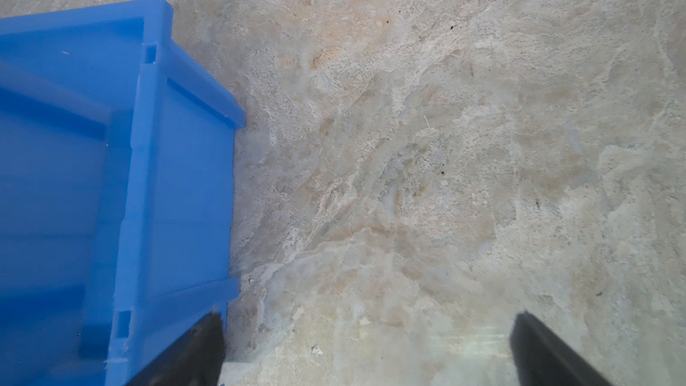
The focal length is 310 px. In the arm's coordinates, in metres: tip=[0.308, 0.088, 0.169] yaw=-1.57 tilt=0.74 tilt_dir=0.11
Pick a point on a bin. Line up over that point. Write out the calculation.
Bin: at (96, 124)
Where the gripper would land: (387, 276)
Error right in the image ≈ -0.266 m
Error up in the image ≈ 0.124 m
Image right, in the arm's axes = (cos(yaw), sin(yaw)) = (cos(-1.57), sin(-1.57)) = (0.001, -1.000)
Image up, in the arm's axes = (-sin(yaw), cos(yaw)) = (1.000, 0.001)
Move = error right · image right + error up · image up = -0.266 · (0.001, -1.000) + 0.124 · (1.000, 0.001) = (0.124, 0.266) m
New position = tip + move = (0.308, 0.088) + (0.124, 0.266) = (0.432, 0.354) m
Length of the move = √(0.124² + 0.266²) = 0.293 m
Lined up before moving (within 0.02 m)? 0.293 ≥ 0.02, so no
